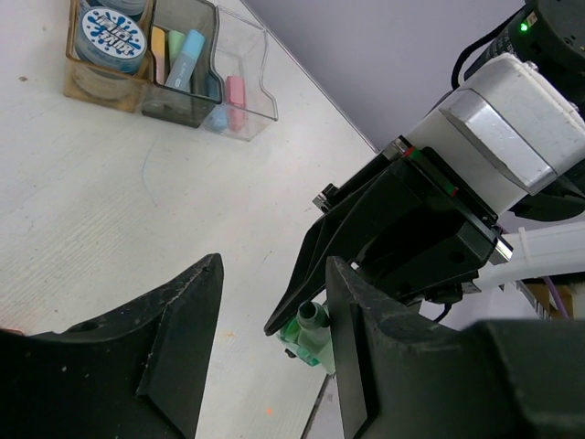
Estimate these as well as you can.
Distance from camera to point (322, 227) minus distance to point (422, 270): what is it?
Around 0.050 meters deeper.
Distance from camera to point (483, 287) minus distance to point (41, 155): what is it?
Around 0.112 meters deeper.
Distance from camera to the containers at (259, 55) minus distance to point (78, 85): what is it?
Around 0.149 meters deeper.
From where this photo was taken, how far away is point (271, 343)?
Roughly 0.431 meters from the viewpoint.
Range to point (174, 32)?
It's 0.473 meters away.
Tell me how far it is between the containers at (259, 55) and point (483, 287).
About 0.448 meters, straight-line.
